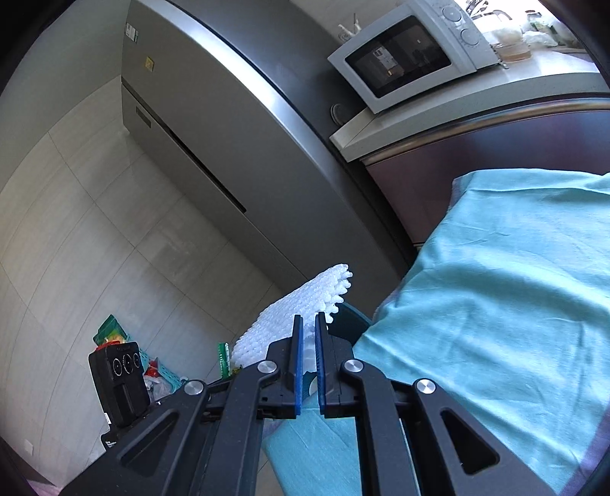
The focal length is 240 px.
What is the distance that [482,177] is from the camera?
238 mm

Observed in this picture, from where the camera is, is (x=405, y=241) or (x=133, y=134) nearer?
(x=405, y=241)

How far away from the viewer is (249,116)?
507 millimetres

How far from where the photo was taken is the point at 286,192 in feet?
2.279

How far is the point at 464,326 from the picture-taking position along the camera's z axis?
155mm

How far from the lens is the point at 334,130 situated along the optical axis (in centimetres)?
58.4

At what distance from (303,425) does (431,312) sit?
0.160 m

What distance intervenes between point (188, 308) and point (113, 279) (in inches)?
18.92

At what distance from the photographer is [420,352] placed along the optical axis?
168 mm

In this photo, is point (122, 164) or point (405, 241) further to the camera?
point (122, 164)

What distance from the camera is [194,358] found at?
1.179 metres

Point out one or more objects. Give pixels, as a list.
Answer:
- white foam net [290, 308]

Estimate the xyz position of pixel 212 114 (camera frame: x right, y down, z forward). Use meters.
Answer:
(-0.281, -0.448, 0.556)

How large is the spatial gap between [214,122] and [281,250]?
0.614 metres

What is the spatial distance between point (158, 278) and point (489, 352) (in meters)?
1.359

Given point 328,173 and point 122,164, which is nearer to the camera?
point 328,173

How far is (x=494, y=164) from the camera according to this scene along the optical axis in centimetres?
34.1

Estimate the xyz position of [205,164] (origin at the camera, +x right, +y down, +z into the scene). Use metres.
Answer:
(-0.405, -0.397, 0.811)
